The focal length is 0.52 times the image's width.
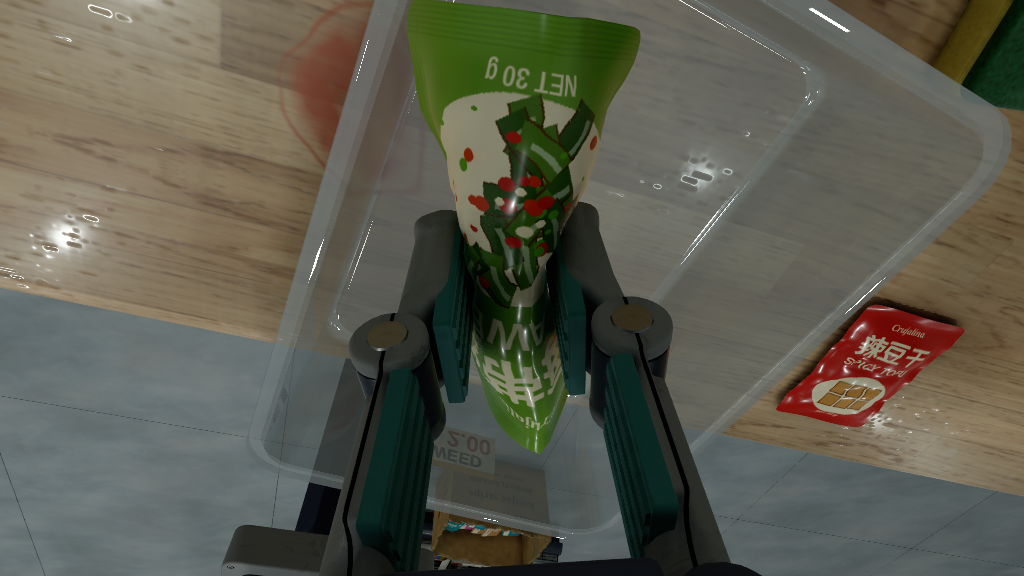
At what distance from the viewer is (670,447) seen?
0.081 metres

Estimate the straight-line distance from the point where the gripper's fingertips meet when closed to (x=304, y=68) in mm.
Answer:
193

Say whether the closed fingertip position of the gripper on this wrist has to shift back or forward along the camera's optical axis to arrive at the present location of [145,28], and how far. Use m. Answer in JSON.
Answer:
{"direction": "forward", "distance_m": 0.117}

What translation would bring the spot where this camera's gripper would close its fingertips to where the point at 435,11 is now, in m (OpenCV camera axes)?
(-0.015, -0.052, -0.027)

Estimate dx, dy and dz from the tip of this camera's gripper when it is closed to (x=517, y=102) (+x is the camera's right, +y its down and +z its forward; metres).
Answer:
(0.001, -0.031, -0.036)

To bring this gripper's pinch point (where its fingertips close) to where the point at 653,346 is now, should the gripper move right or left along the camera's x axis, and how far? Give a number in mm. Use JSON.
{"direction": "right", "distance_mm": 25}

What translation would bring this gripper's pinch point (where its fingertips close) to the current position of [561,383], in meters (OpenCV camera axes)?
(0.014, 0.028, 0.012)

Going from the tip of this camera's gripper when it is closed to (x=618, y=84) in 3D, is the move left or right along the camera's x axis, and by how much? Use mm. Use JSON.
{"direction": "right", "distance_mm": 24}

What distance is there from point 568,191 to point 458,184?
23 millimetres

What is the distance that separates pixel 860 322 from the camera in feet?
1.207

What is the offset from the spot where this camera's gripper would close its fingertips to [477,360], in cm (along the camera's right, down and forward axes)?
(-0.8, 2.1, 0.7)

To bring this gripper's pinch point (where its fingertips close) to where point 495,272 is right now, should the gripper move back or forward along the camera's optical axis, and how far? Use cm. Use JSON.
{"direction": "back", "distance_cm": 2.1}

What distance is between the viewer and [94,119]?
10.95 inches

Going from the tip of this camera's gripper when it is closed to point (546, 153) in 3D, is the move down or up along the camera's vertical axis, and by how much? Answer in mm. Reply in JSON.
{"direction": "up", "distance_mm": 22}

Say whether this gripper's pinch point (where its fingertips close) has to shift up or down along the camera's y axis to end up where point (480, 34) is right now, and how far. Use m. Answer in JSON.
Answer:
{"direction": "up", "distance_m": 0.044}

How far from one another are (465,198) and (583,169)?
0.025 m

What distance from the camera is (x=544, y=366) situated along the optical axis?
0.133 metres

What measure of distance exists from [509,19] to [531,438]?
10.3cm

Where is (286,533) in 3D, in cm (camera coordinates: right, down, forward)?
(-17.2, 18.7, 42.1)

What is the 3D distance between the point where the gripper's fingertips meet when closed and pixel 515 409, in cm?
3.5
